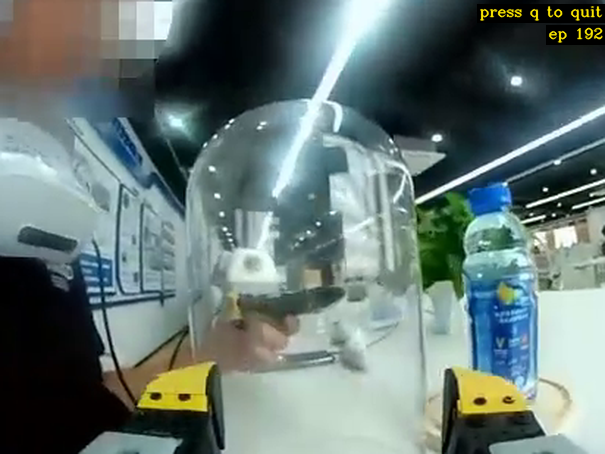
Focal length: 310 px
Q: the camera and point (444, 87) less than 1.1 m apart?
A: nope
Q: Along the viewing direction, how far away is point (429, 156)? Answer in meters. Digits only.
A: 3.84
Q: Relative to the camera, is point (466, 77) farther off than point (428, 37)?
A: yep
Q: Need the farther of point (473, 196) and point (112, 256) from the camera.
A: point (112, 256)
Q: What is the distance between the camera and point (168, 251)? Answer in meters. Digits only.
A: 4.67
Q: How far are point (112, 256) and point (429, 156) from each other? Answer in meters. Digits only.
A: 3.92
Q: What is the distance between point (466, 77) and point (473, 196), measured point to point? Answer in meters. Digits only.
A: 3.14
